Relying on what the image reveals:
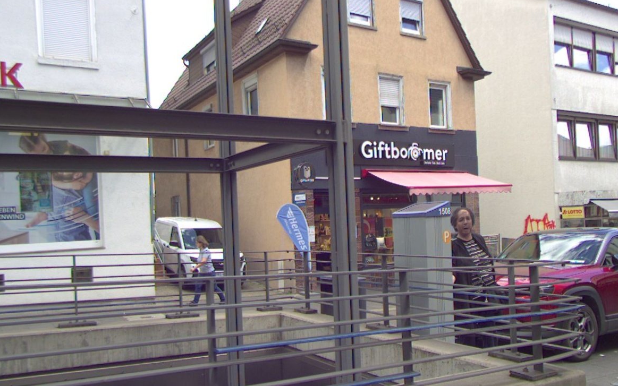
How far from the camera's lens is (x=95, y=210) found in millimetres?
11183

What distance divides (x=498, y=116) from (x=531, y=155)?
2.25m

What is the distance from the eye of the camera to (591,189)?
2007cm

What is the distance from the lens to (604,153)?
2279 centimetres

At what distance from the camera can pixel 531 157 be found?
2099 cm

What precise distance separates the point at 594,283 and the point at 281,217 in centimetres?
840

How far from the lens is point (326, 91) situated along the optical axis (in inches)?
122

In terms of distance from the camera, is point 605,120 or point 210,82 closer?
point 210,82

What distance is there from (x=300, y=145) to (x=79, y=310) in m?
7.84

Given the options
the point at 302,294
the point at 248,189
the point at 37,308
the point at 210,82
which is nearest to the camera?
the point at 210,82

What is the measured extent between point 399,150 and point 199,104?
1358 cm

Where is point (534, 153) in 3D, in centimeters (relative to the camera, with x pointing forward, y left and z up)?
(2082, -868, 142)

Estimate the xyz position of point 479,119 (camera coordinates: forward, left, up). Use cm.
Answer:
(2305, -723, 298)

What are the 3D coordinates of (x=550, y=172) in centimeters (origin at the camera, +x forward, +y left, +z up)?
(2036, -910, 72)

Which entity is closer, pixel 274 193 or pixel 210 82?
pixel 210 82

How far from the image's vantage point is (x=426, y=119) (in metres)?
19.3

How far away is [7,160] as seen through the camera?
143 inches

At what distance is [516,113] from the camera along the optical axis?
21.5 meters

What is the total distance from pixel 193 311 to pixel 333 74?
7548 millimetres

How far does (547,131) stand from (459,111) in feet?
16.3

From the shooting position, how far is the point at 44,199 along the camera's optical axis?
10.8 m

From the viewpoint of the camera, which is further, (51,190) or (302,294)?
(51,190)

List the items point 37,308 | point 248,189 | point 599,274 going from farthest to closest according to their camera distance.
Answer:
point 248,189 > point 37,308 > point 599,274
